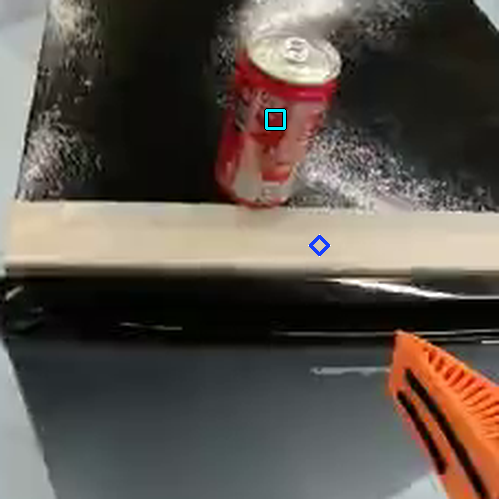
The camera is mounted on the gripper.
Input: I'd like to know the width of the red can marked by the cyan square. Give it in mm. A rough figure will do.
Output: About 55 mm
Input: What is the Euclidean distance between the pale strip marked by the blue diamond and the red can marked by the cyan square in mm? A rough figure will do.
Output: About 91 mm
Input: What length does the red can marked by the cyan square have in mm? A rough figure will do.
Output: About 107 mm
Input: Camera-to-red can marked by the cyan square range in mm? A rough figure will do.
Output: About 294 mm
